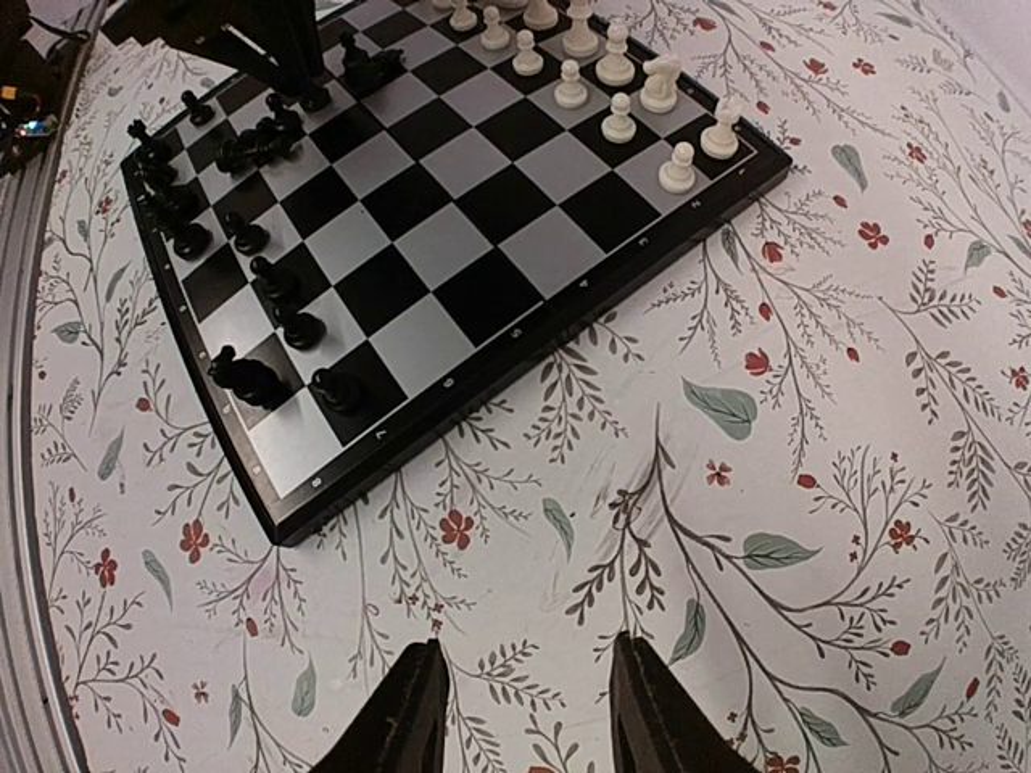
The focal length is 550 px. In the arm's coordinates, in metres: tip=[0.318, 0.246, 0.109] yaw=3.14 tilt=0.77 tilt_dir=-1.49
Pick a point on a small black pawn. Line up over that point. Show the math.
Small black pawn: pixel (248, 237)
Going straight down, the gripper lands at: (547, 614)
Offset right in the picture: about -0.130 m
Offset up in the picture: about 0.161 m
Picture right, in the arm's axes = (cos(yaw), sin(yaw)) = (cos(3.14), sin(3.14)) = (-1.000, 0.002)
Picture up, in the arm's axes = (-sin(yaw), cos(yaw)) = (-0.002, -1.000)
Move = offset right * picture right + offset up * picture up = -0.130 * (-1.000, 0.002) + 0.161 * (-0.002, -1.000) = (0.130, -0.161) m
Target = tip + move = (0.318, 0.246) + (0.130, -0.161) = (0.448, 0.085) m
Length of the move = sqrt(0.130^2 + (-0.161)^2) = 0.207 m
Lined up already (within 0.02 m)? 0.207 >= 0.02, so no
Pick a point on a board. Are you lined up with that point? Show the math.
Board: pixel (456, 218)
Going straight down, the gripper lands at: (547, 614)
Offset right in the picture: about -0.031 m
Offset up in the picture: about 0.160 m
Picture right, in the arm's axes = (cos(yaw), sin(yaw)) = (cos(3.14), sin(3.14)) = (-1.000, 0.002)
Picture up, in the arm's axes = (-sin(yaw), cos(yaw)) = (-0.002, -1.000)
Move = offset right * picture right + offset up * picture up = -0.031 * (-1.000, 0.002) + 0.160 * (-0.002, -1.000) = (0.031, -0.160) m
Target = tip + move = (0.318, 0.246) + (0.031, -0.160) = (0.349, 0.086) m
Length of the move = sqrt(0.031^2 + (-0.160)^2) = 0.163 m
Lined up (within 0.02 m)? 0.163 >= 0.02, so no
